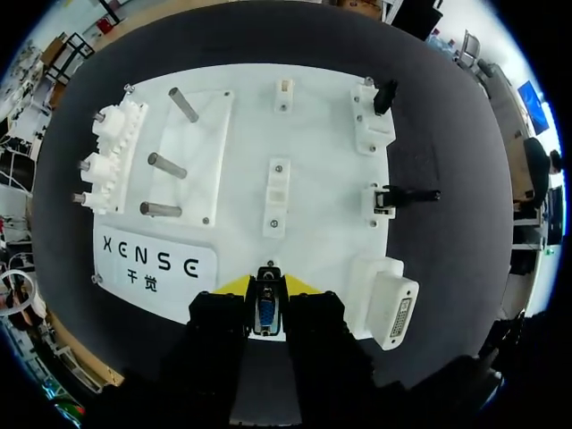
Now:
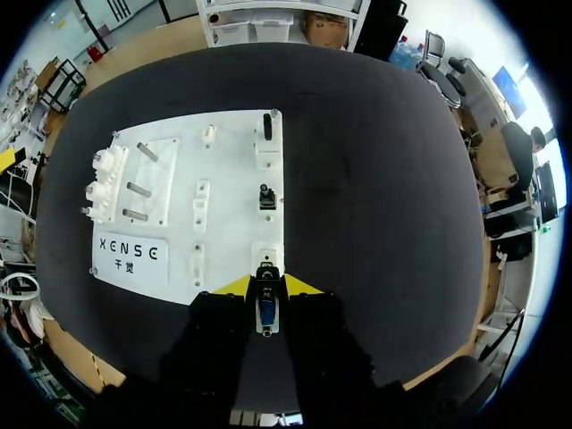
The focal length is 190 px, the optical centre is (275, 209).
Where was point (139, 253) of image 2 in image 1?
[167, 265]
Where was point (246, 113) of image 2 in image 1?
[331, 74]
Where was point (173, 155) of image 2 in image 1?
[225, 115]
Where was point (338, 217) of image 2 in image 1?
[431, 224]
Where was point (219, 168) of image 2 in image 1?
[304, 142]
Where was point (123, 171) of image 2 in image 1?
[139, 137]
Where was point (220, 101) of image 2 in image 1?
[288, 54]
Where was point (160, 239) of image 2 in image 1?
[203, 247]
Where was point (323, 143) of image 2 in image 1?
[417, 132]
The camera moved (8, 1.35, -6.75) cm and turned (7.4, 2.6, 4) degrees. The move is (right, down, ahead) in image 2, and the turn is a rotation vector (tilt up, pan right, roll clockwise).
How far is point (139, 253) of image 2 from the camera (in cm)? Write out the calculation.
Same point in image 1: (167, 265)
Lens distortion: too large to triangulate
Estimated depth ≈ 19.1 cm
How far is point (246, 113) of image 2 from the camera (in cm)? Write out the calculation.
Same point in image 1: (331, 74)
Lens distortion: too large to triangulate
Estimated depth ≈ 23.4 cm
